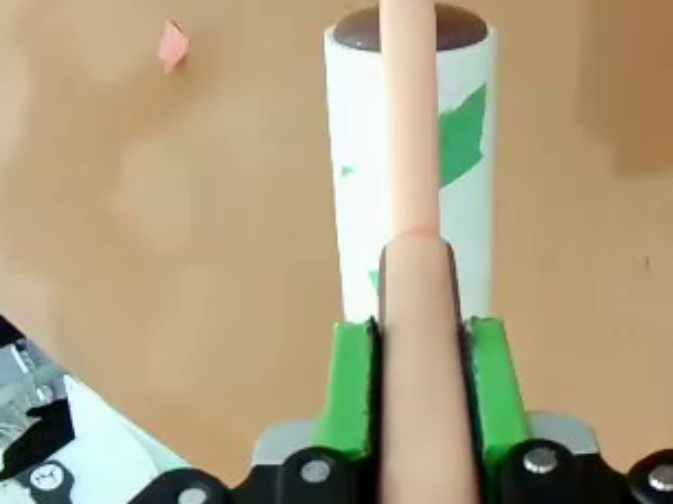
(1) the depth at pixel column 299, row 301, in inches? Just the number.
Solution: 17.7
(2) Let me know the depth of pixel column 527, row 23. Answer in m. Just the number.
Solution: 0.299
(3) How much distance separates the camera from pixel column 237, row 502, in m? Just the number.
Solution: 0.116
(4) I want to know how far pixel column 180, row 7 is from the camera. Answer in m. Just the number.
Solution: 0.441
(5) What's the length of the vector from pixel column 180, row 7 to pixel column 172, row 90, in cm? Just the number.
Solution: 5.3
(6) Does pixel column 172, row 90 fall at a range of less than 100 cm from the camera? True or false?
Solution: true
